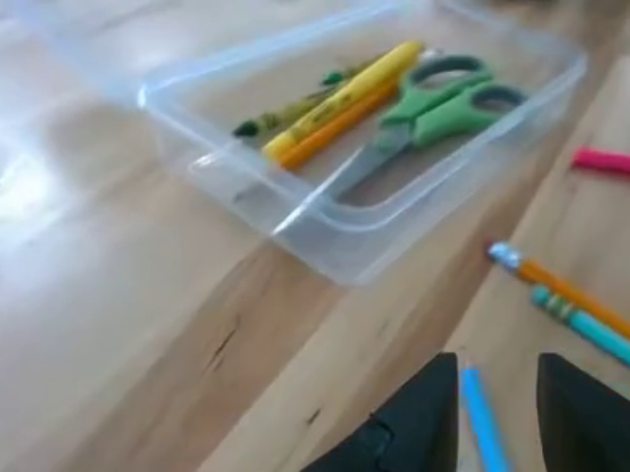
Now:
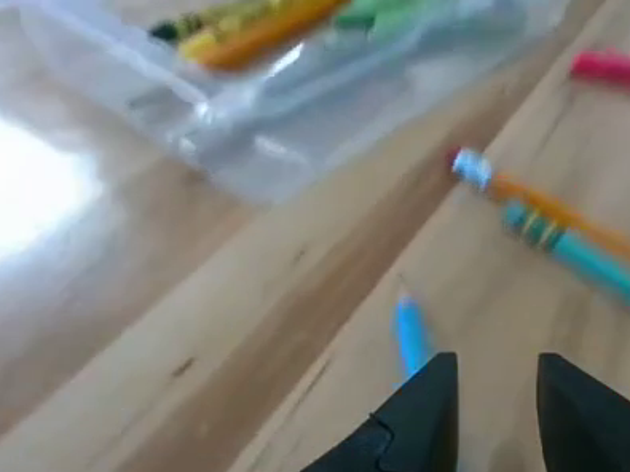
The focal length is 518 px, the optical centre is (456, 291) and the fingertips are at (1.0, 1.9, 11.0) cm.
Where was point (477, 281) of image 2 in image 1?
[516, 348]
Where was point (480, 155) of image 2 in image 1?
[508, 241]
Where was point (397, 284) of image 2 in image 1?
[458, 352]
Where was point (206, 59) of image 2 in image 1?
[282, 156]
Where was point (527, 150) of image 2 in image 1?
[543, 235]
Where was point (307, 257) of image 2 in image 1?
[388, 330]
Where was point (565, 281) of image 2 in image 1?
[581, 348]
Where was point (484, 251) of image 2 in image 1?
[519, 323]
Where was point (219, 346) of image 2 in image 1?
[336, 400]
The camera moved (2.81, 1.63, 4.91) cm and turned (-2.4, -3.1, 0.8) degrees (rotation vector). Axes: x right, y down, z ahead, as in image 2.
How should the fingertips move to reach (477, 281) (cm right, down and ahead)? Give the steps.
Match in image 1: (516, 348)
Lens distortion: small
With the camera's turn undone = (516, 348) rotated by (2.4, 3.1, -0.8) degrees = (545, 325)
Parallax in x = 545 - 477 = 68 px
Pixels from centre = 545 - 456 = 89 px
Depth = (focal length * move right - pixels from centre * move ahead) / parallax = (518 * 2.81 - 89 * 4.91) / 68 = (1455.58 - 436.99) / 68 = 1018.59 / 68 = 15.0 cm
Right of the camera = (x - centre x) * depth / focal length = (477 - 456) * 15.0 / 518 = 0.6 cm
Down from the camera = (y - centre y) * depth / focal length = (281 - 291) * 15.0 / 518 = -0.3 cm
Offset = (right, down, depth) - fingertips = (0.6, -0.3, 15.0) - (1.0, 1.9, 11.0) = (-0.4, -2.2, 4.0) cm
Between the fingers? no
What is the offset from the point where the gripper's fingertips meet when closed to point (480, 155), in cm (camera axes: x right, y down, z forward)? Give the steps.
Match in image 1: (508, 241)
Lens distortion: small
With the camera's turn undone = (508, 241) rotated by (2.4, 3.1, -0.8) degrees = (536, 218)
Parallax in y = 218 - 155 = 63 px
Pixels from centre = 218 - 291 = -73 px
Depth = (focal length * move down - pixels from centre * move ahead) / parallax = (518 * 1.63 - (-73) * 4.91) / 63 = (844.34 - (-358.43)) / 63 = 1202.77 / 63 = 19.1 cm
Right of the camera = (x - centre x) * depth / focal length = (480 - 456) * 19.1 / 518 = 0.9 cm
Down from the camera = (y - centre y) * depth / focal length = (155 - 291) * 19.1 / 518 = -5.0 cm
Offset = (right, down, depth) - fingertips = (0.9, -5.0, 19.1) - (1.0, 1.9, 11.0) = (-0.1, -6.9, 8.1) cm
Between the fingers? no
